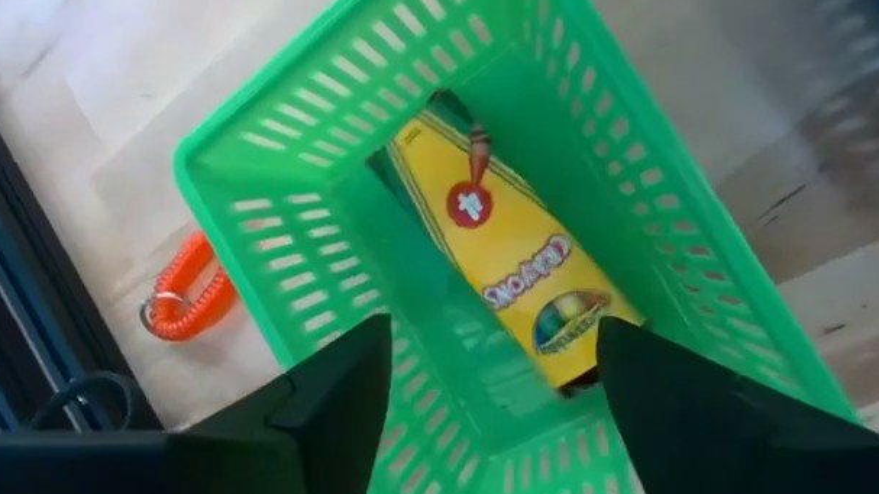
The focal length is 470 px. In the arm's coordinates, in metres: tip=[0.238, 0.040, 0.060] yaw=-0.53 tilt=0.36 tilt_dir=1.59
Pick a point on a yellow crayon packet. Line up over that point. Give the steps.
Yellow crayon packet: pixel (504, 255)
Where the gripper would land: (504, 313)
Error right in the image ≈ 0.000 m
Error up in the image ≈ 0.017 m
Image right, in the arm's axes = (cos(yaw), sin(yaw)) = (cos(-0.53), sin(-0.53)) = (0.863, -0.506)
Image up, in the arm's axes = (-sin(yaw), cos(yaw)) = (0.506, 0.863)
Move = error right · image right + error up · image up = 0.000 · (0.863, -0.506) + 0.017 · (0.506, 0.863) = (0.009, 0.015) m
New position = tip + move = (0.238, 0.040) + (0.009, 0.015) = (0.247, 0.055) m
Length of the move = √(0.009² + 0.015²) = 0.017 m
Lined up to begin with (within 0.02 m)? 0.017 < 0.02, so yes
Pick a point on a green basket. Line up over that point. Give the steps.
Green basket: pixel (271, 94)
Where the gripper would land: (504, 313)
Error right in the image ≈ -0.059 m
Error up in the image ≈ 0.062 m
Image right, in the arm's axes = (cos(yaw), sin(yaw)) = (cos(-0.53), sin(-0.53)) = (0.863, -0.506)
Image up, in the arm's axes = (-sin(yaw), cos(yaw)) = (0.506, 0.863)
Move = error right · image right + error up · image up = -0.059 · (0.863, -0.506) + 0.062 · (0.506, 0.863) = (-0.020, 0.083) m
New position = tip + move = (0.238, 0.040) + (-0.020, 0.083) = (0.218, 0.123) m
Length of the move = √((-0.020)² + 0.083²) = 0.085 m
Lined up to begin with (within 0.02 m)? 0.085 ≥ 0.02, so no
